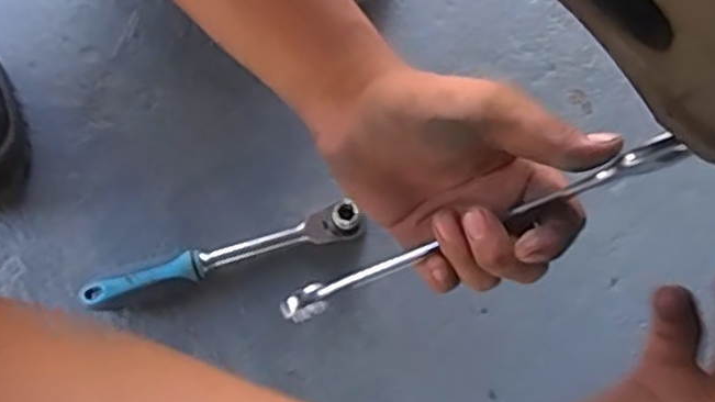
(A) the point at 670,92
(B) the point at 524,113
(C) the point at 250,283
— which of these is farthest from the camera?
(C) the point at 250,283

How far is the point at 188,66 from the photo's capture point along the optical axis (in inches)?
27.84

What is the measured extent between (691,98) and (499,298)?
1.595ft

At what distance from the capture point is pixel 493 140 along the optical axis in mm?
354

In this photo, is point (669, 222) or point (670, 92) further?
point (669, 222)

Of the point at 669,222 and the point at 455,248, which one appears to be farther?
the point at 669,222

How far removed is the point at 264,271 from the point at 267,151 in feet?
0.348

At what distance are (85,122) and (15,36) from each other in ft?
0.345

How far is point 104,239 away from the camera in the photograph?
67.8 centimetres

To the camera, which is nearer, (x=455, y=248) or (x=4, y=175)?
(x=455, y=248)

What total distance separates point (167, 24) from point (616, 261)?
0.450m

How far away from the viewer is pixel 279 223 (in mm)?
680

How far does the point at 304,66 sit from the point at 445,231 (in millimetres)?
103

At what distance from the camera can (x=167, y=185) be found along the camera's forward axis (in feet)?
2.277

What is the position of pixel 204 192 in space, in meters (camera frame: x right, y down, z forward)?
(-0.133, -0.007, 0.691)

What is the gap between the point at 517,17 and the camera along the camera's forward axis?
0.710 metres

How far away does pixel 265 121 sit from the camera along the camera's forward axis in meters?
0.694

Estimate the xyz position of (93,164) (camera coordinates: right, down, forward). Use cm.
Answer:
(-23.2, -3.3, 69.9)

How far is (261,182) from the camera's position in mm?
687

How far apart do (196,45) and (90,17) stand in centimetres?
10.3

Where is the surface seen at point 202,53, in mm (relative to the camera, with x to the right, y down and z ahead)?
(-139, -132, 705)

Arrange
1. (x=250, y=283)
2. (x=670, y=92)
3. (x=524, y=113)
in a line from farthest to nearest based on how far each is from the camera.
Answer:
(x=250, y=283) > (x=524, y=113) > (x=670, y=92)

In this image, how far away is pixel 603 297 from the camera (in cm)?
67.2
